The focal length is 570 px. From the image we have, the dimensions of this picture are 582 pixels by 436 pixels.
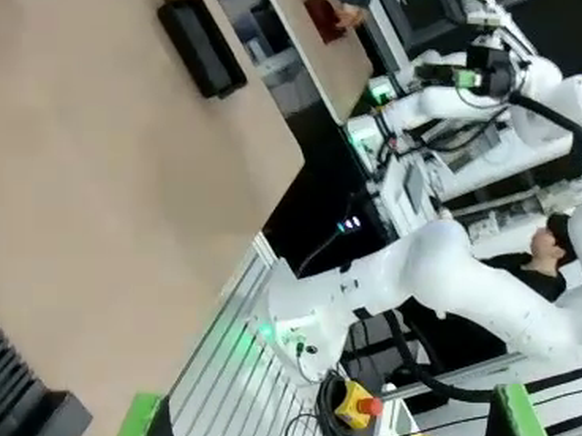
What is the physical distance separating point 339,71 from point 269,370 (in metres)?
1.550

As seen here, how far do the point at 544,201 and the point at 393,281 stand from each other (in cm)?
428.8

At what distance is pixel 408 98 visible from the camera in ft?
6.670

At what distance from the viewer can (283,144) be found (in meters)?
1.103

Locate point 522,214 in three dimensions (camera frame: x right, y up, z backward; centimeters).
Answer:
(208.8, 4.7, -489.5)

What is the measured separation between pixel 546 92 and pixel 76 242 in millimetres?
826

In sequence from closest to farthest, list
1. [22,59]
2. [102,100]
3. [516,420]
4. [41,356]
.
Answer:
[516,420] < [41,356] < [22,59] < [102,100]

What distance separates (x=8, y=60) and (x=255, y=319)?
65.8cm

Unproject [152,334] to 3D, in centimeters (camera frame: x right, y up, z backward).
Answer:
(-14.6, -12.1, -58.3)

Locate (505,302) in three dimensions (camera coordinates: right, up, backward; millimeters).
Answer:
(370, -146, -939)

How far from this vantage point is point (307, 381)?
1093mm

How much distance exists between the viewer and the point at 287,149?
110.4cm

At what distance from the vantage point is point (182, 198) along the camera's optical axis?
2.401ft

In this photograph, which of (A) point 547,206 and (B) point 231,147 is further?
(A) point 547,206

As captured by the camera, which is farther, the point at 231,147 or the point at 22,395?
the point at 231,147

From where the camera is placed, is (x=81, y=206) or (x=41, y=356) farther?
(x=81, y=206)

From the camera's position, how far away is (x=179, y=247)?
0.688 metres

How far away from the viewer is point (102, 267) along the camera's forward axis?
0.555 meters

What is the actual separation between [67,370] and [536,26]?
4840 millimetres

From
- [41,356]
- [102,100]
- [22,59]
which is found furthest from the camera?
[102,100]

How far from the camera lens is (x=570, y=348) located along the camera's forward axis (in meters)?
0.958

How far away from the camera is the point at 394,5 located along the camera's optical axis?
4617mm

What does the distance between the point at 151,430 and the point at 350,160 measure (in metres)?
2.040
